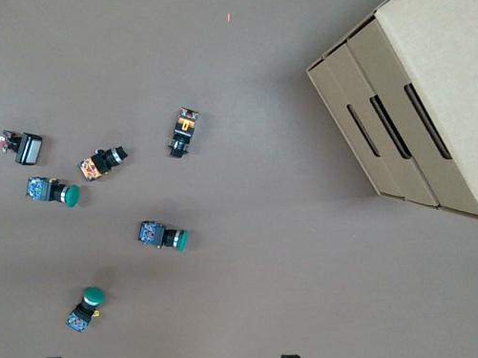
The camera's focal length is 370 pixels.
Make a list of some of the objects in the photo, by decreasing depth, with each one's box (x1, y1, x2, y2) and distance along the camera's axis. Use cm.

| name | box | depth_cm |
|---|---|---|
| small electronic component | [67, 287, 105, 332] | 65.3 |
| small electronic component | [138, 221, 188, 252] | 61.9 |
| small electronic component | [27, 177, 79, 207] | 60.8 |
| small electronic component | [78, 146, 128, 181] | 60.0 |
| small electronic component | [168, 107, 199, 158] | 57.8 |

